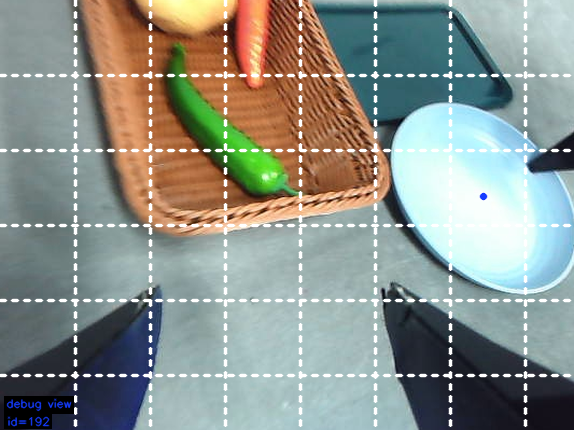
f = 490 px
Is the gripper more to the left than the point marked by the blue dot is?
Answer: Yes
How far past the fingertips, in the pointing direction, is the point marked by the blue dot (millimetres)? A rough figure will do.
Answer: 337
